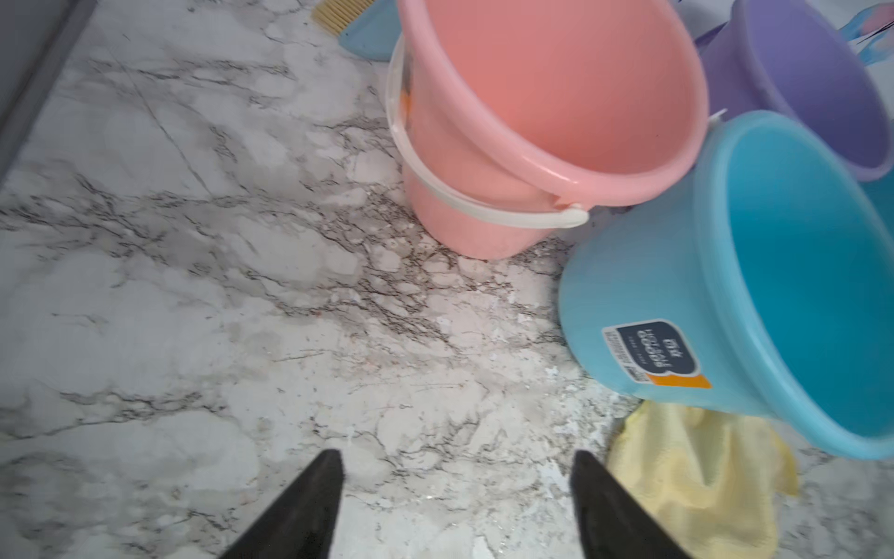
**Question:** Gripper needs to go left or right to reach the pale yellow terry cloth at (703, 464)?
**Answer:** right

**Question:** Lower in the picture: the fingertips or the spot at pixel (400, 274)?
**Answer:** the fingertips

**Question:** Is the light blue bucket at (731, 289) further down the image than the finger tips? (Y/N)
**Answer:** N

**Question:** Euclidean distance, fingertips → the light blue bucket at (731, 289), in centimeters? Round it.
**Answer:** 16 centimetres

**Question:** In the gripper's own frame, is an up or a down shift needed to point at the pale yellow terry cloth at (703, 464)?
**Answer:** down

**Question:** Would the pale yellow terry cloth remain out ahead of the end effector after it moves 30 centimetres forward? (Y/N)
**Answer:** N

